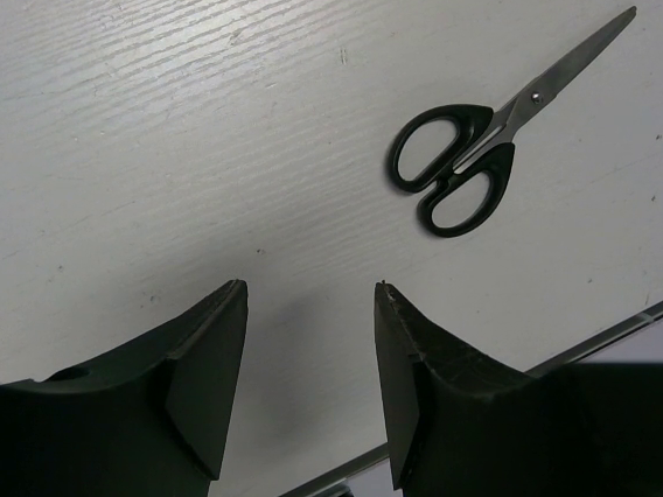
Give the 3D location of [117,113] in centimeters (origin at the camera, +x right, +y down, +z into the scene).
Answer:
(-9.1, -5.8, 19.2)

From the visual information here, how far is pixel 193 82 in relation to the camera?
19.6 centimetres

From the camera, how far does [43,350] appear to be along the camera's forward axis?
208 millimetres

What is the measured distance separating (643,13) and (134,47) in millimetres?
254

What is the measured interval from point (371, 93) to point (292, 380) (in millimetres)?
150

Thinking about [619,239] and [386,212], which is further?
[619,239]

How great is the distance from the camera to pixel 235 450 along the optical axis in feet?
0.796

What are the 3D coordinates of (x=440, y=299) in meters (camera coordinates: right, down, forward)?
(0.059, 0.027, 0.249)

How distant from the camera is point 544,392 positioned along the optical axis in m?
0.040

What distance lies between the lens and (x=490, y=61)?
225 mm

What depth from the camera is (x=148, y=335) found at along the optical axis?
98 millimetres

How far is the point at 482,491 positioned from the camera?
0.056m

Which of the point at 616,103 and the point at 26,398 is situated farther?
the point at 616,103

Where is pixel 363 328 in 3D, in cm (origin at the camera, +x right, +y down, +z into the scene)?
(1.7, 4.2, 24.3)

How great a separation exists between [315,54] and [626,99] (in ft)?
0.566

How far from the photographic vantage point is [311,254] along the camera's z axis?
227 millimetres

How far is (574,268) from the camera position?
0.265m

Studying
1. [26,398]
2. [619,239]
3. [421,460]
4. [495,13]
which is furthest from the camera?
[619,239]

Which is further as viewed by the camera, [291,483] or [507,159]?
[291,483]

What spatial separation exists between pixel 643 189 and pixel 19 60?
1.049 feet

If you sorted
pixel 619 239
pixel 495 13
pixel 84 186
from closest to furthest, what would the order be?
pixel 84 186 < pixel 495 13 < pixel 619 239

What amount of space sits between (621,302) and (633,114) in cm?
11.1

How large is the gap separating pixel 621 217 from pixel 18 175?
30.9cm
